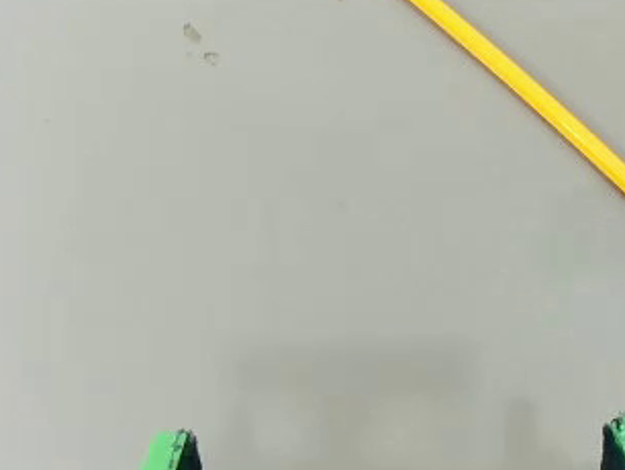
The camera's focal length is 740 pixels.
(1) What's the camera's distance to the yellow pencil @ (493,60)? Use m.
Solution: approximately 0.242m
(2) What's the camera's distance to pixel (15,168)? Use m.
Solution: approximately 0.286m
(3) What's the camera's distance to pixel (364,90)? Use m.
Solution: approximately 0.256m
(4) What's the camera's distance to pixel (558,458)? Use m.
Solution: approximately 0.224m
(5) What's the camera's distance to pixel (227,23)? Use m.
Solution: approximately 0.272m
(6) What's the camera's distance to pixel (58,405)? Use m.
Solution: approximately 0.267m
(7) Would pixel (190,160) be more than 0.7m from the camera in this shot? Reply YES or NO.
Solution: NO
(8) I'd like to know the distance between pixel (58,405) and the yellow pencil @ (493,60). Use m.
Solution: approximately 0.203m
